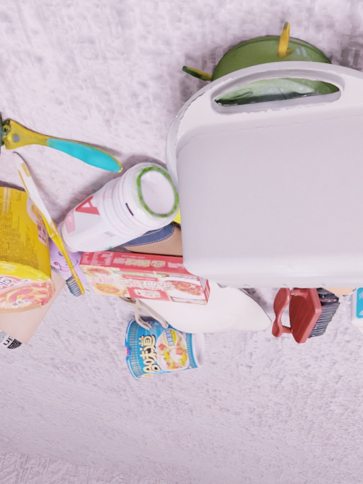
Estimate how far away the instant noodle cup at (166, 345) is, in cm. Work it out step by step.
Endpoints: (125, 356), (198, 356)
Actual size ≈ 11.5 cm
Apparent size = 198 − 125 = 73 px
Focal length ≈ 620 px
Depth = focal length × actual size ÷ apparent size = 620 × 11.5 ÷ 73 = 97.7 cm
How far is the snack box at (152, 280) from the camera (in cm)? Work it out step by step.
Endpoints: (81, 269), (207, 280)
Actual size ≈ 15.7 cm
Apparent size = √((207 − 81)² + (280 − 269)²) = 126 px
Depth = focal length × actual size ÷ apparent size = 620 × 15.7 ÷ 126 = 77.3 cm
